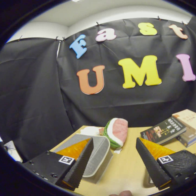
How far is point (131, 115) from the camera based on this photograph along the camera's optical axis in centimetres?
74.4

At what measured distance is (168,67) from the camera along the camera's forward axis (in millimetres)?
529

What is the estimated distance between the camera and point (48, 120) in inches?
34.20

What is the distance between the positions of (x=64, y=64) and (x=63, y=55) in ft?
0.592

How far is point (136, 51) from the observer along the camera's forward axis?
2.083 ft

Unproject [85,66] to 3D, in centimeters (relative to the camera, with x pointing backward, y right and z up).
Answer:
(-90.8, -15.4, 39.3)

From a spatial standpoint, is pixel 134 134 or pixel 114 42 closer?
pixel 134 134

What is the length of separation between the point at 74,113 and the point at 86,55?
780 millimetres

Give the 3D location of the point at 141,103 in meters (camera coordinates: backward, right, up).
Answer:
(-0.691, 0.369, -0.055)

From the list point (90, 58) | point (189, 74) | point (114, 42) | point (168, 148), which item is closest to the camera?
point (168, 148)

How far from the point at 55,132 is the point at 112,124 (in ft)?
2.520

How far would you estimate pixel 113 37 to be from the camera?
0.695 meters

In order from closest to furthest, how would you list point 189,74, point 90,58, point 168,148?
point 168,148 < point 189,74 < point 90,58

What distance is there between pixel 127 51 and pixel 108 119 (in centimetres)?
78.4

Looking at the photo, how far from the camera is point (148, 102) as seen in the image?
2.171 feet

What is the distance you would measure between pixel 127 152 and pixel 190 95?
0.781m

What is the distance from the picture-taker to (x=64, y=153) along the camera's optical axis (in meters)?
0.089

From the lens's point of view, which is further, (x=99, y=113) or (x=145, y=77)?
(x=99, y=113)

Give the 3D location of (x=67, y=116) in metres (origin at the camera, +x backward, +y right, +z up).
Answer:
(-1.072, -0.404, -0.261)

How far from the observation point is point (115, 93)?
2.593 feet

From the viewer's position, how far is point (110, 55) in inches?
30.00

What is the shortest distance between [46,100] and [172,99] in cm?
129.7

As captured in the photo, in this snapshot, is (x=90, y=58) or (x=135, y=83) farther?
(x=90, y=58)
